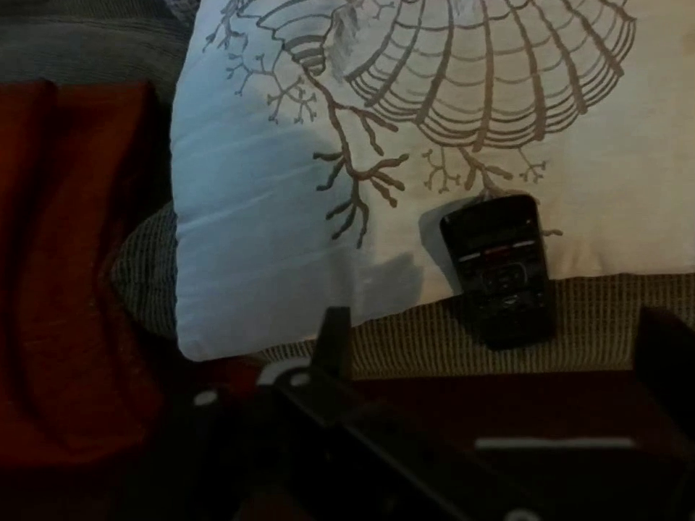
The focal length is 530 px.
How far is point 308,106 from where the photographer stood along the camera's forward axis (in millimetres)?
327

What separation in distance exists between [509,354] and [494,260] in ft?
0.47

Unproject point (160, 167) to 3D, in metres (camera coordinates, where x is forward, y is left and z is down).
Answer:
(0.532, 0.179, -0.090)

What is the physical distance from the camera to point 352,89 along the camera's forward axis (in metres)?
0.32

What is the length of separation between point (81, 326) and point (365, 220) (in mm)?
262

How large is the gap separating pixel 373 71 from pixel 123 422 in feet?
1.09

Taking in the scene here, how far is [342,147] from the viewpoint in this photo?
1.042ft

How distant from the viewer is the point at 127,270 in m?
0.43

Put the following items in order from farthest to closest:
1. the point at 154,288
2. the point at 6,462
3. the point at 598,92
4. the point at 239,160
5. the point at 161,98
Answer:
the point at 161,98
the point at 6,462
the point at 154,288
the point at 239,160
the point at 598,92

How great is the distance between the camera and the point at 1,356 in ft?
1.45

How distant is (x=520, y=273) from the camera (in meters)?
0.30

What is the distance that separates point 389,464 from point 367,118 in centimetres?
26.1

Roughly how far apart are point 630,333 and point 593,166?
0.482ft

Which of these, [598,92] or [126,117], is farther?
[126,117]

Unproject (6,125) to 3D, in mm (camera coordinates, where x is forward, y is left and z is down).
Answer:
(501, 299, -119)

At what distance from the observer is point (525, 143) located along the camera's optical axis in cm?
30.0

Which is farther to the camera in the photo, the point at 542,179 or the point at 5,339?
the point at 5,339

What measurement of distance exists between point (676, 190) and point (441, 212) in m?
0.13

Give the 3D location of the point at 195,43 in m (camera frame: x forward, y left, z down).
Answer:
(0.403, 0.110, -0.159)

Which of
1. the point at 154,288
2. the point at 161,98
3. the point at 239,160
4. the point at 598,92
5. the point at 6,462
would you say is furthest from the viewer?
the point at 161,98

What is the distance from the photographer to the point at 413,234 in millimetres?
315

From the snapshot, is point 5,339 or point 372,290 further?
point 5,339

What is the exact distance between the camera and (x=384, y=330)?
0.41m
